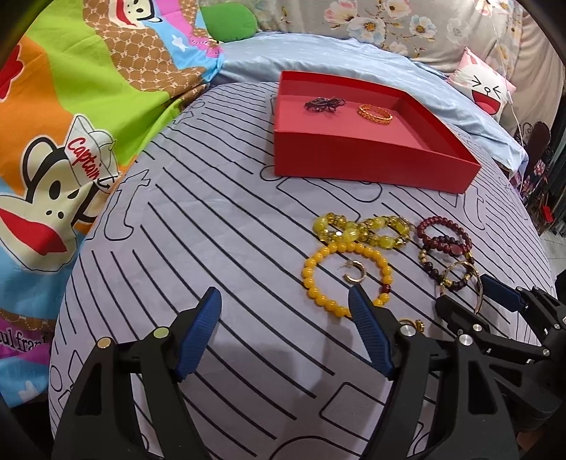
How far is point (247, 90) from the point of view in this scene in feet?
1.151

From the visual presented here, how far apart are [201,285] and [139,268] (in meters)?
0.056

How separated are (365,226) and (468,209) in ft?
0.548

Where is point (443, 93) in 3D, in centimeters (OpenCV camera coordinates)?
(54.2, -46.0, 47.4)

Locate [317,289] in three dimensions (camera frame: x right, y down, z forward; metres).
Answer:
(0.022, 0.039, 0.138)

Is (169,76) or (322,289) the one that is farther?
(169,76)

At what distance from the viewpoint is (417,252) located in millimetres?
160

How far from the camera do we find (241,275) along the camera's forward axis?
145 mm

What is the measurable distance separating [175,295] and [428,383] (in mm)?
190

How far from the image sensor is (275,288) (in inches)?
5.55

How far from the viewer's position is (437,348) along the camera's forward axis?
2.41 inches

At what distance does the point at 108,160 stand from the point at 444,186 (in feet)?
1.434

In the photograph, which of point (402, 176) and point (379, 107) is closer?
point (402, 176)

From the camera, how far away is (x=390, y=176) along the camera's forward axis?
0.192 meters

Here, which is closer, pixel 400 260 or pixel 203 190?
pixel 400 260

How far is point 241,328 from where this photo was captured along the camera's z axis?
0.124m

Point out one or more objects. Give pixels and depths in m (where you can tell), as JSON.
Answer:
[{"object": "gold chain bangle", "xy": [375, 114]}, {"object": "striped bed sheet", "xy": [212, 230], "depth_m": 0.164}, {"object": "red tray", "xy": [371, 166], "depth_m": 0.184}]

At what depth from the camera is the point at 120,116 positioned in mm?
218
